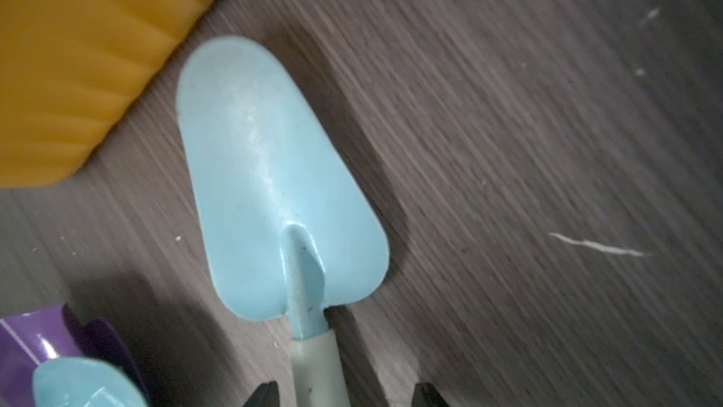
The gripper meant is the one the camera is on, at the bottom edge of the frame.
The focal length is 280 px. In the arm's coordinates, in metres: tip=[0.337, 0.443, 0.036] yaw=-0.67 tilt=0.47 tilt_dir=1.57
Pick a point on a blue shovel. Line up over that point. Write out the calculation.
Blue shovel: pixel (295, 239)
Spot straight below the gripper: (354, 390)
Offset right in the image: about -0.021 m
Offset up in the image: about 0.049 m
Image right, in the arm's axes = (cos(yaw), sin(yaw)) = (cos(-0.67), sin(-0.67)) = (0.784, -0.621)
Image up, in the arm's axes = (-sin(yaw), cos(yaw)) = (0.621, 0.784)
Move = offset right * image right + offset up * image up = -0.021 * (0.784, -0.621) + 0.049 * (0.621, 0.784) = (0.014, 0.051) m
New position = tip + move = (0.337, 0.443) + (0.014, 0.051) = (0.351, 0.494) m
Distance to move = sqrt(0.014^2 + 0.051^2) = 0.053 m
Lined up before moving (within 0.02 m)? 0.053 >= 0.02, so no
